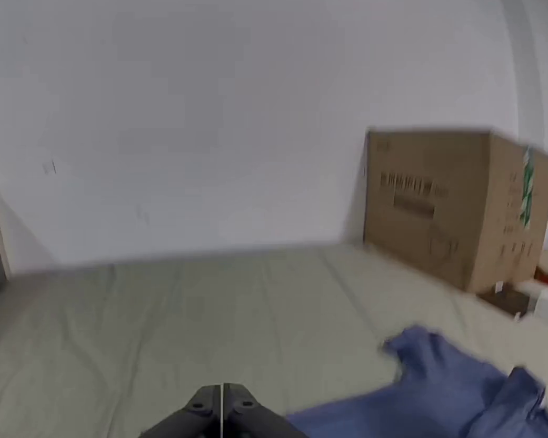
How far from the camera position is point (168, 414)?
34.7cm

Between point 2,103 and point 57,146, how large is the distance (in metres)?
0.307

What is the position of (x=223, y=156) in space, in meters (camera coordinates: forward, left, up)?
(1.086, 0.180, 0.234)

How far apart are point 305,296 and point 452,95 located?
4.728ft

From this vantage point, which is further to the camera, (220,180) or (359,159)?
(359,159)

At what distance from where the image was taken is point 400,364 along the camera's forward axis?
0.485m

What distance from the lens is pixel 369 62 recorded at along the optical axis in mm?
1217

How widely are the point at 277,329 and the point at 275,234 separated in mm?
637

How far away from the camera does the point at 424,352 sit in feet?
1.632

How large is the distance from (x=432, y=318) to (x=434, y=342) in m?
0.141

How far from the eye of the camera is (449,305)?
72.3cm

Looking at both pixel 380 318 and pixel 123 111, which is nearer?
pixel 380 318

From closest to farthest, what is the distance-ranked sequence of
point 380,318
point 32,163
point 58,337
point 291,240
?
point 58,337 → point 380,318 → point 32,163 → point 291,240

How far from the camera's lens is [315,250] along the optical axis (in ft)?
3.803

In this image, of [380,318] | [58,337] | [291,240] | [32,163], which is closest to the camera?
[58,337]

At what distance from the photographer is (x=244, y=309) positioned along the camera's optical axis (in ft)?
2.214

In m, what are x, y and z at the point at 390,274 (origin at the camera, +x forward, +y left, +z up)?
(0.937, -0.389, -0.169)

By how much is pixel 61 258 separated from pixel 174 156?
1.919 feet

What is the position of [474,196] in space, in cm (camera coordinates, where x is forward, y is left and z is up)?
(77.8, -59.7, 8.6)

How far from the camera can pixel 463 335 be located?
1.893ft

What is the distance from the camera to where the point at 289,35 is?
3.555 feet

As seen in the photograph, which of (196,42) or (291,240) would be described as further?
(291,240)

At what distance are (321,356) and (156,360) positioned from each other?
30.6cm
